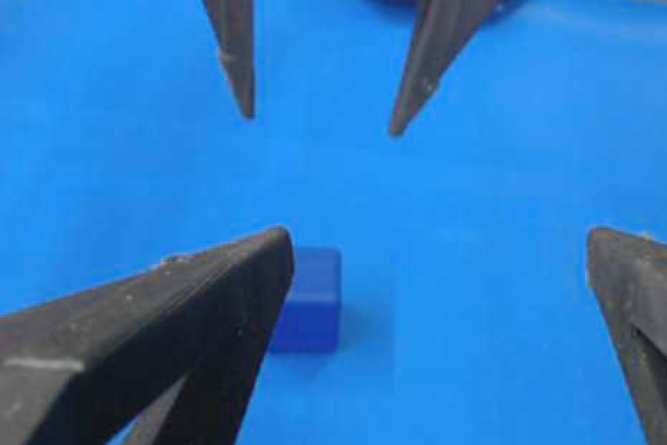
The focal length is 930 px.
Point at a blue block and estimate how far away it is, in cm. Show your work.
Pixel: (310, 313)
Edge pixels: (303, 351), (311, 248)
Apparent size = sqrt((311 - 303)**2 + (351 - 248)**2) = 103 px
Physical size ~ 5.2 cm
Depth = focal length * physical size / apparent size = 930 * 5.2 / 103 = 47.0 cm
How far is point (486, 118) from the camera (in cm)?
64.1
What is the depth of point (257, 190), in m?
0.556
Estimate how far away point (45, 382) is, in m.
0.087
